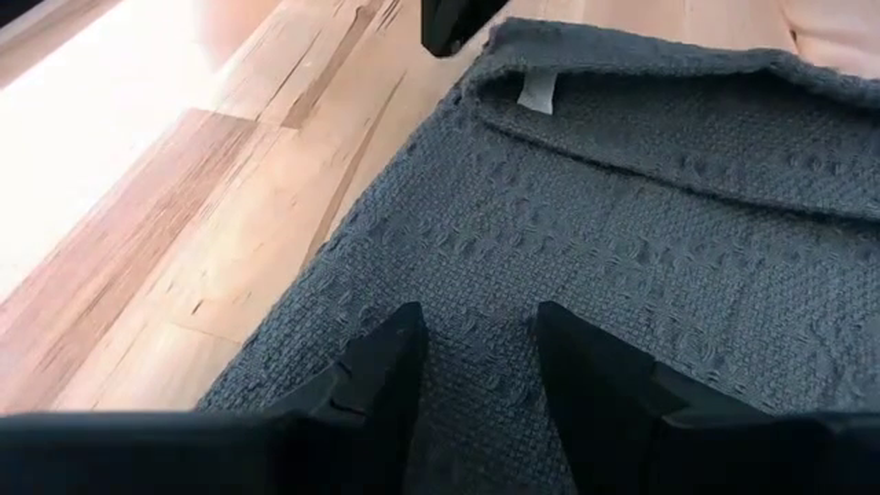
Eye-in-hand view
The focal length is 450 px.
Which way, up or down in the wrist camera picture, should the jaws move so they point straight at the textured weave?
Up.
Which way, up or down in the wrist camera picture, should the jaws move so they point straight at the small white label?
Up.
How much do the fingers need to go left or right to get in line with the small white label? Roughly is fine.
Right: 2 cm.
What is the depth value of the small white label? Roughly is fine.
Roughly 15 cm.
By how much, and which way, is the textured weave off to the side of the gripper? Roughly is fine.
Right: 5 cm.
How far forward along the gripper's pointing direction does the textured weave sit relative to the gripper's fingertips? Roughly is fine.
Roughly 3 cm.
